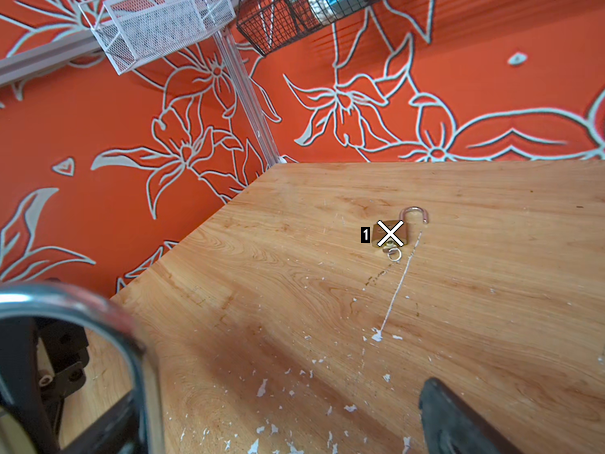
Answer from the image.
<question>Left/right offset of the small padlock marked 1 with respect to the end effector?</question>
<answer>right: 15.1 cm</answer>
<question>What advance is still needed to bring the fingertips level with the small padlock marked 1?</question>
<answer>29.4 cm</answer>
